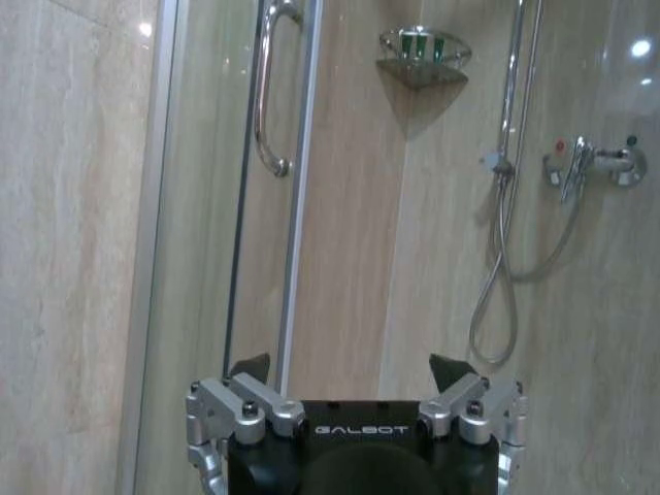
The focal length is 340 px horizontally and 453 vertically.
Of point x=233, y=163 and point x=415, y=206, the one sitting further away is point x=415, y=206.
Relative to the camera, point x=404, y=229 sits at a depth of 1.233m.
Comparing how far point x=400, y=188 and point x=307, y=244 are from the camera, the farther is point x=400, y=188.
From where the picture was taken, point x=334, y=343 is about 1.114m away.
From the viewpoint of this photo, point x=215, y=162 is 0.778m away.
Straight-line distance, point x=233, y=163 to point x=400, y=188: 0.674m.
